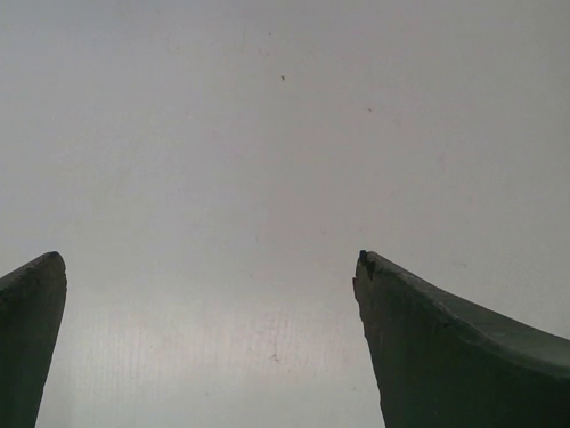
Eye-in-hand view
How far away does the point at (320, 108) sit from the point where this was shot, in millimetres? Looks like 330mm.
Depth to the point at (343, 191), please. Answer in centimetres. I'd say 34.7cm.
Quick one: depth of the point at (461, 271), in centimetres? Somewhere near 39.5cm.
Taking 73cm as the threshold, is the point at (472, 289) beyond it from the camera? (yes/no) no
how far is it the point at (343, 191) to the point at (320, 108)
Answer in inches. 2.3in or so.
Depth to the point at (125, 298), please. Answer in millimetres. The camera is 303mm from the point at (125, 298).
